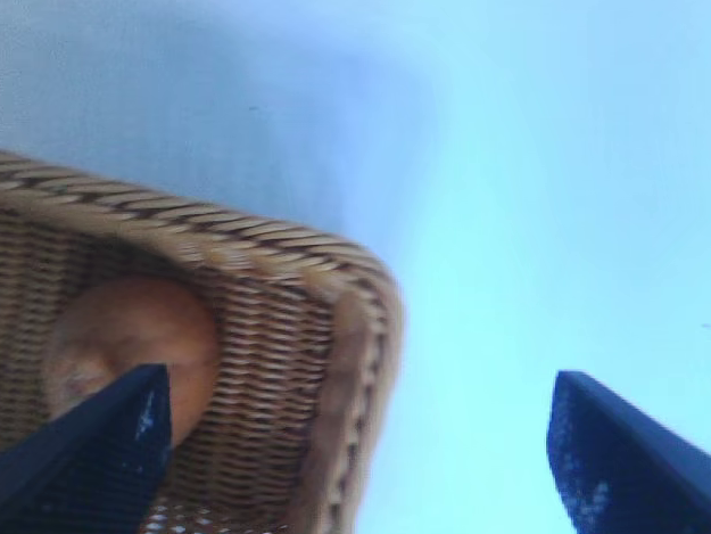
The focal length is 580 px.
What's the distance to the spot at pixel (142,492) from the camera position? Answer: approximately 4.3 in
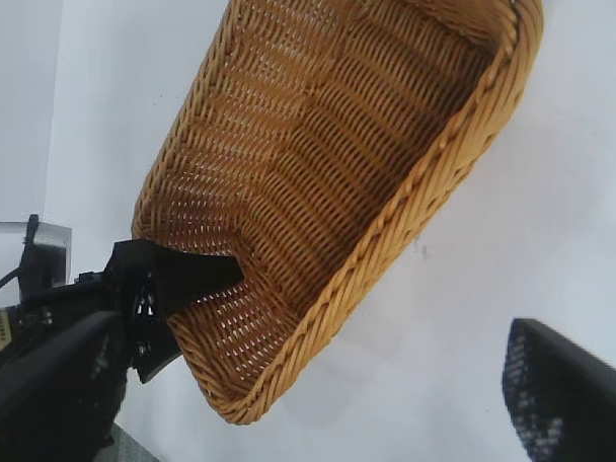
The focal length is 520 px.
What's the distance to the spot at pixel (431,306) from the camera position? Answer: approximately 12.4 in
